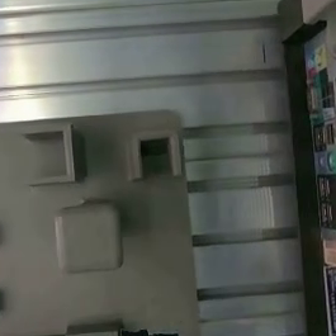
Query: Estimate how far from the lens the surface at (235, 37) is.
(a) 7.8 in (b) 15.1 in
Result: b
Query: depth from camera for the ribbed counter at pixel (33, 4)
(a) 3.2 in (b) 14.4 in (c) 6.8 in
Result: b
Query: Please tell me the depth of the surface at (8, 298) as seen from the camera.
(a) 13.7 in (b) 8.3 in (c) 5.0 in (d) 3.1 in
Result: a
Query: Between the ribbed counter at pixel (33, 4) and the surface at (29, 233), what's the distance?
(a) 19.2 in (b) 3.9 in (c) 11.3 in (d) 6.7 in
Result: d
Query: What depth would a depth sensor at the camera report for the surface at (67, 318)?
(a) 13.9 in (b) 60.7 in (c) 29.1 in
Result: a
Query: From where this photo was taken, how far away is the surface at (185, 46)?
(a) 3.6 in (b) 14.9 in (c) 7.3 in (d) 1.8 in
Result: b
Query: What distance separates the surface at (257, 168) from the camera?
(a) 53.9 in (b) 15.0 in (c) 23.0 in (d) 35.2 in
Result: b
